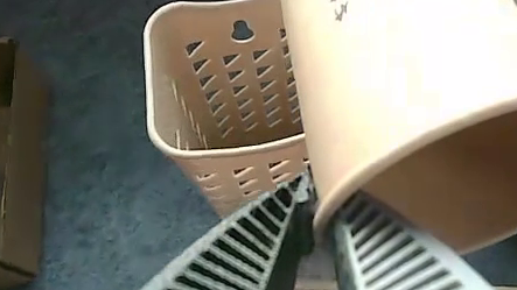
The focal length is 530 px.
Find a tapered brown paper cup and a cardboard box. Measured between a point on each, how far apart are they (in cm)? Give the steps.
Tapered brown paper cup: at (447, 106), depth ≈ 9.6 cm
Cardboard box: at (1, 89), depth ≈ 39.7 cm
Gap across the image ≈ 26.9 cm
Depth gap = 39.7 - 9.6 = 30.1 cm
Total distance = √(gap across the image² + depth gap²) = √(26.9² + 30.1²) = 40.4 cm
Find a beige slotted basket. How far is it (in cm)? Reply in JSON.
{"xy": [222, 101], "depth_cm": 31.2}
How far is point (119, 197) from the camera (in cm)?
36.0
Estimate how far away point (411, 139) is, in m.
0.10
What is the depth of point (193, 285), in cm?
9.4
